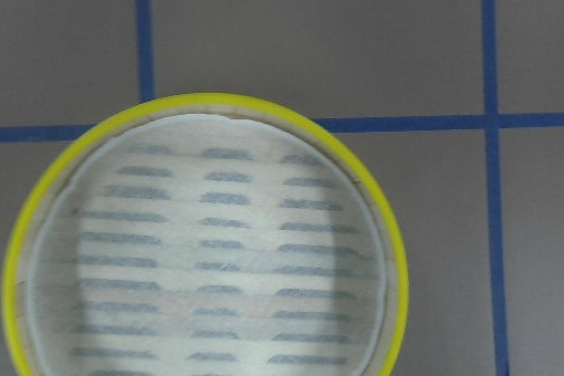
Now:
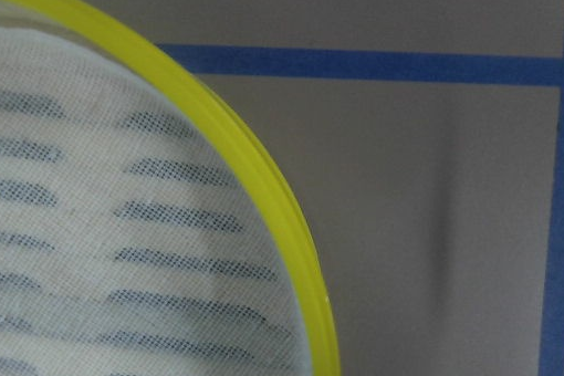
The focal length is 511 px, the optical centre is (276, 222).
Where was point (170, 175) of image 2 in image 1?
[308, 185]
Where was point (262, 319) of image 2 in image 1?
[356, 252]
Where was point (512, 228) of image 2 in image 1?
[469, 201]
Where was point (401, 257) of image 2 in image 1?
[415, 221]
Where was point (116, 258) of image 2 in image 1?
[282, 228]
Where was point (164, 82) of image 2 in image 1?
[316, 140]
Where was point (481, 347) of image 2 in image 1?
[460, 266]
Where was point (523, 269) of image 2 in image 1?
[477, 222]
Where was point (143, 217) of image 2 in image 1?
[294, 207]
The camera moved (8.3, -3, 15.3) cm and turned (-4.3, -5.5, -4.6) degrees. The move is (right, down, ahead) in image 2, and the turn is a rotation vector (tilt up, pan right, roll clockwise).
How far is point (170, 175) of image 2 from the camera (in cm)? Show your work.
Same point in image 1: (308, 185)
Lens distortion: small
With the camera's turn undone = (308, 185) rotated by (4.3, 5.5, 4.6) degrees = (363, 150)
Parallax in x = 363 - 170 = 193 px
Pixels from centre = 363 - 276 = 87 px
Depth = (focal length × move right - pixels from centre × move ahead) / parallax = (511 × 8.3 - 87 × 15.3) / 193 = (4241.3 - 1331.1) / 193 = 2910.2 / 193 = 15.1 cm
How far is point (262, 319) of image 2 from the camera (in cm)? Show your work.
Same point in image 1: (356, 252)
Lens distortion: small
With the camera's turn undone = (356, 252) rotated by (4.3, 5.5, 4.6) degrees = (406, 222)
Parallax in x = 406 - 262 = 144 px
Pixels from centre = 406 - 276 = 130 px
Depth = (focal length × move right - pixels from centre × move ahead) / parallax = (511 × 8.3 - 130 × 15.3) / 144 = (4241.3 - 1989) / 144 = 2252.3 / 144 = 15.6 cm
